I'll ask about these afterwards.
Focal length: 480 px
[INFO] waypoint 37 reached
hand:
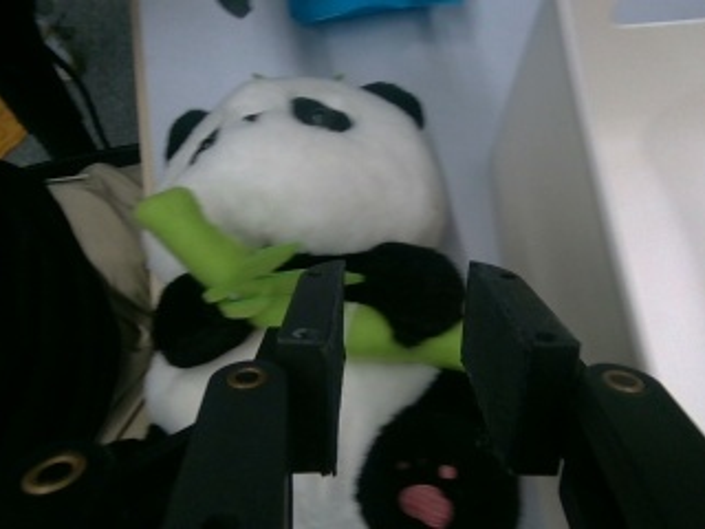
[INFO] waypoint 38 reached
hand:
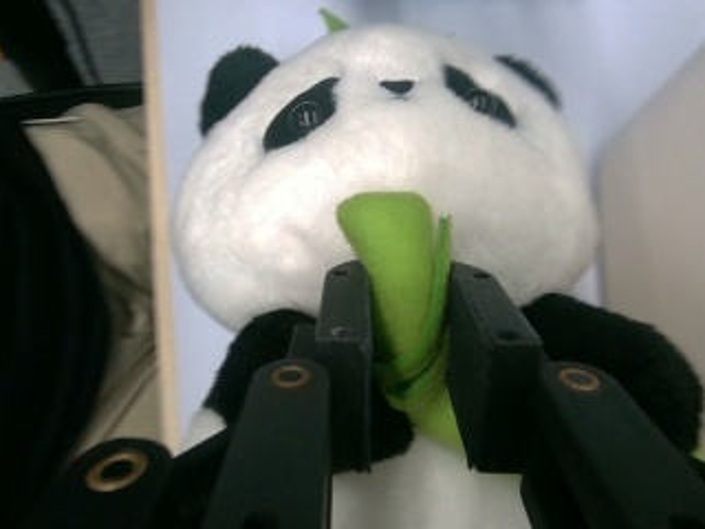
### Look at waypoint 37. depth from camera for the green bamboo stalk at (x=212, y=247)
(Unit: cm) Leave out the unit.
15.5

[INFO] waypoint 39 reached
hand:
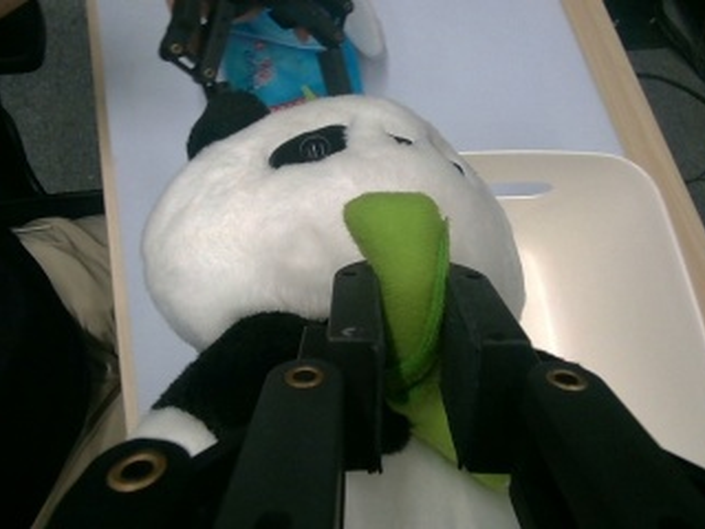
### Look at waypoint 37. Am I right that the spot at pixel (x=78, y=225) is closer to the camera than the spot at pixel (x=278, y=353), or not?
no

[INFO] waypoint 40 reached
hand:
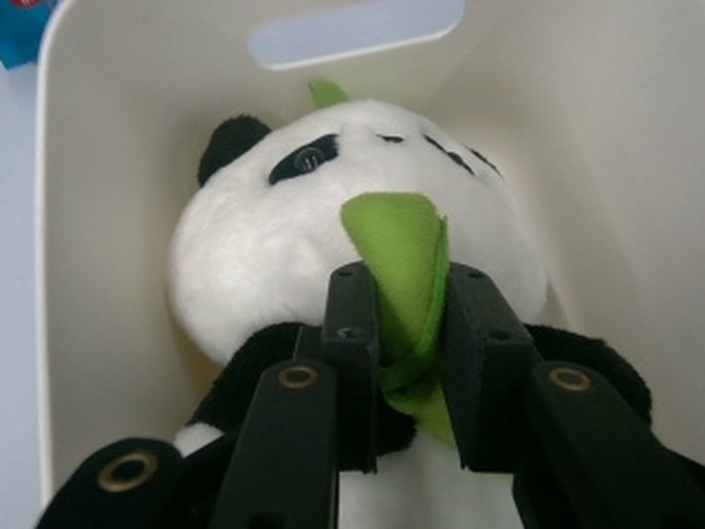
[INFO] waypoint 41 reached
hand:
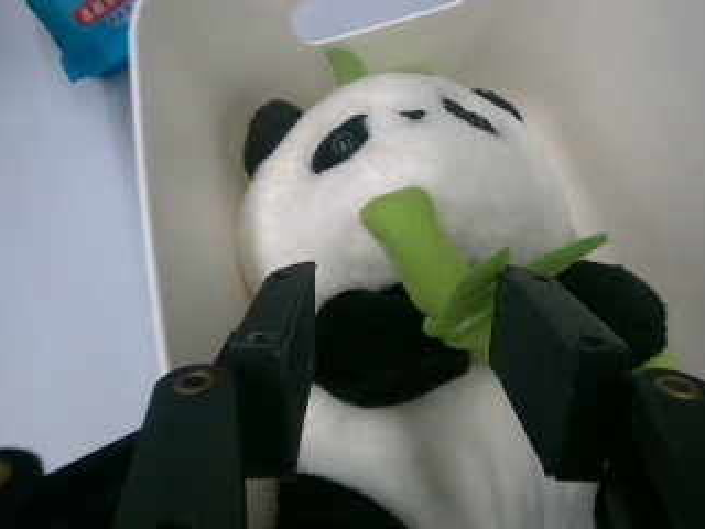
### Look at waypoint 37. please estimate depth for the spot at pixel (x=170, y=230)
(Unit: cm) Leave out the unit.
15.2

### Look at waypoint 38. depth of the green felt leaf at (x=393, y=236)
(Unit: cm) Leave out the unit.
9.8

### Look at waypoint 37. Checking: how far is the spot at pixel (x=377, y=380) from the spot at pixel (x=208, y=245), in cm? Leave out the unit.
7.2

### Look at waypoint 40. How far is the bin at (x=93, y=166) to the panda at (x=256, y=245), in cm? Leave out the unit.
5.6

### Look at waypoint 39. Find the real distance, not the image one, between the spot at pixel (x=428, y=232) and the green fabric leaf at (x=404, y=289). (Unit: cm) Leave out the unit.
1.7

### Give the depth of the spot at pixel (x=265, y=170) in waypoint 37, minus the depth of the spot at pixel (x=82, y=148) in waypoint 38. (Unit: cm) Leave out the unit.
-16.1

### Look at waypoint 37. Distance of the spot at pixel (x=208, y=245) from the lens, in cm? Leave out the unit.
15.4

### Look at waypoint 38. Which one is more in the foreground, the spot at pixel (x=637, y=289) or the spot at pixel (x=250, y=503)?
spot at pixel (x=250, y=503)

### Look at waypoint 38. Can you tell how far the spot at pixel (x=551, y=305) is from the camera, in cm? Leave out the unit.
10.8

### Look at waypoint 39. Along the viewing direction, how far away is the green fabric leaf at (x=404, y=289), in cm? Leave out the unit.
9.7

